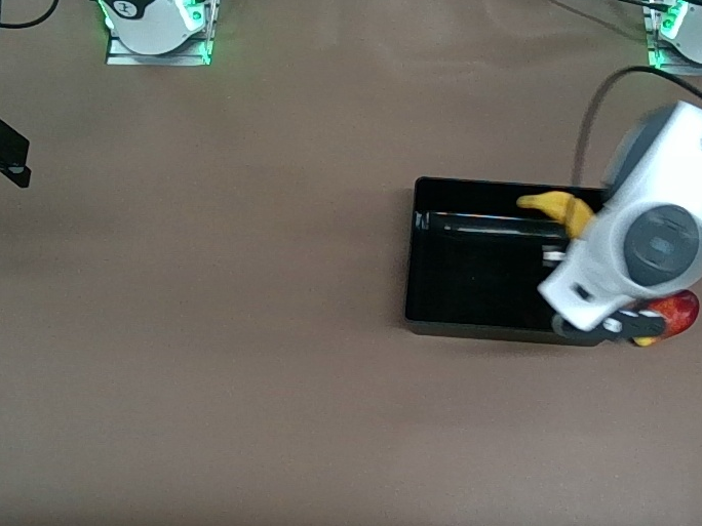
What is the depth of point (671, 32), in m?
1.263
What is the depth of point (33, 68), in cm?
125.2
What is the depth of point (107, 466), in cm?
102.0
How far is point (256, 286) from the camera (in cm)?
111.7
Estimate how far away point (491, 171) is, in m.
1.186
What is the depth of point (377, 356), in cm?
107.9
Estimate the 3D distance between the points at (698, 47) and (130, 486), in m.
1.225
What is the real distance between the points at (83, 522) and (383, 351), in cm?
51.2
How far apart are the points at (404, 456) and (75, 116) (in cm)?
85.9
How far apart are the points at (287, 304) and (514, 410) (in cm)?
40.7
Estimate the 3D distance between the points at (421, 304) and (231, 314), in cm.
31.3
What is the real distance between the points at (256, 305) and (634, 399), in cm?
62.9
